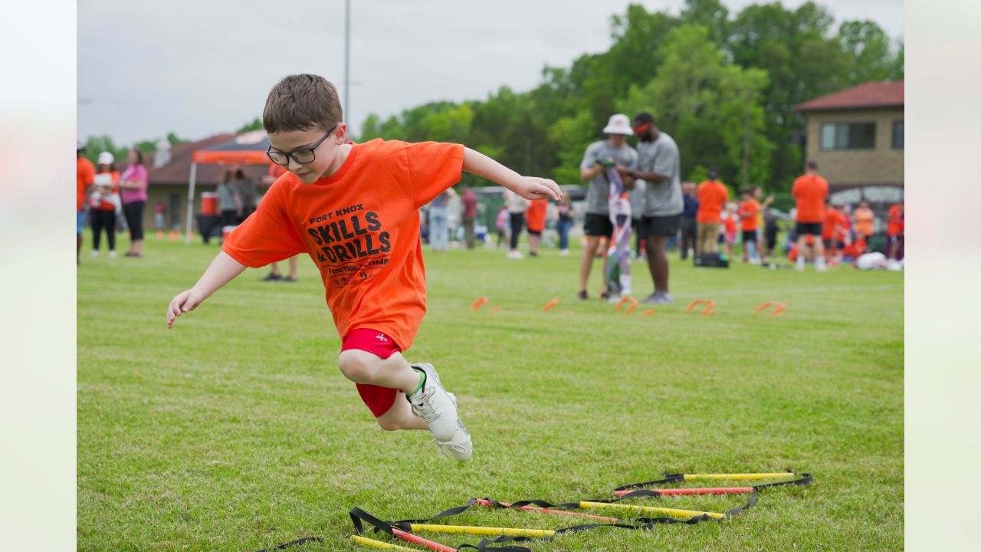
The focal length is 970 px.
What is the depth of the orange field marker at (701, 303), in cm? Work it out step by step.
Opposite edges: (687, 306), (714, 310)
Real span across the view: about 30.5 cm
Span in pixels = sqrt((714 - 687)^2 + (310 - 306)^2) = 27 px
Distance = focal length * real span / span in pixels = 970 * 30.5 / 27 = 1095.7 cm
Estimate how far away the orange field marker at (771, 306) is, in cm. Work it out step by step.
Opposite edges: (756, 307), (784, 310)
Real span across the view: about 31.3 cm
Span in pixels = sqrt((784 - 756)^2 + (310 - 307)^2) = 28 px
Distance = focal length * real span / span in pixels = 970 * 31.3 / 28 = 1084.3 cm
